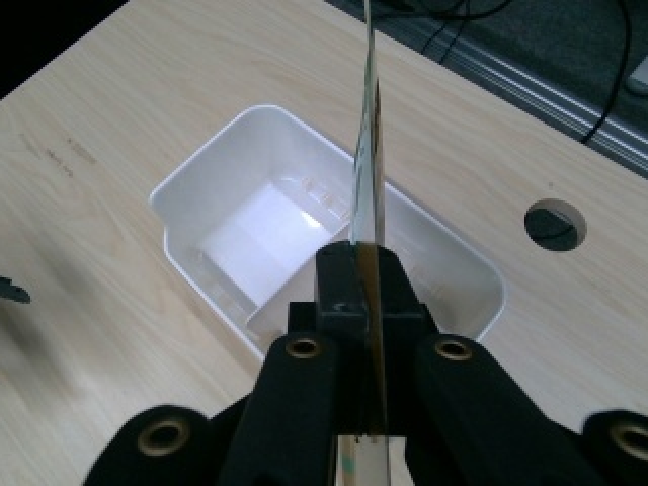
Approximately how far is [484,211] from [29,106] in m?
0.503

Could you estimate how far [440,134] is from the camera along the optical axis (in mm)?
426

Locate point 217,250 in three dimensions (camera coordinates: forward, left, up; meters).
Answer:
(0.395, 0.096, -0.006)

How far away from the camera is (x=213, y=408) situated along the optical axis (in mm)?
346

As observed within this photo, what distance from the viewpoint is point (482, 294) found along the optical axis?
29.4 centimetres

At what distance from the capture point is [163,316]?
0.378m

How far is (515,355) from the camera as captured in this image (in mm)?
343

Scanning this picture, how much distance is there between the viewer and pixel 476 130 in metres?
0.423

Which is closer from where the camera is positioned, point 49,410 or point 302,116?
point 49,410

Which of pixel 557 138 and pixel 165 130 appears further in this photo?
pixel 165 130

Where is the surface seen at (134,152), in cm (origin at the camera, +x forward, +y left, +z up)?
(44.8, 19.6, 9.3)

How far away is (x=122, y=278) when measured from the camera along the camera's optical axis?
39.6 cm

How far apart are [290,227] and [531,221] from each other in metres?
0.217

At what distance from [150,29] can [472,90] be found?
37.6 cm

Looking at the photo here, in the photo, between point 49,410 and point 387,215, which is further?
point 49,410

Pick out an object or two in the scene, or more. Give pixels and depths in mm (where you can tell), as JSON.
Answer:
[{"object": "bin", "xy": [478, 294], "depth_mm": 301}, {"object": "pouch", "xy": [369, 152]}]

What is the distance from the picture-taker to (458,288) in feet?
1.063

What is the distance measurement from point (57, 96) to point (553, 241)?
542 mm
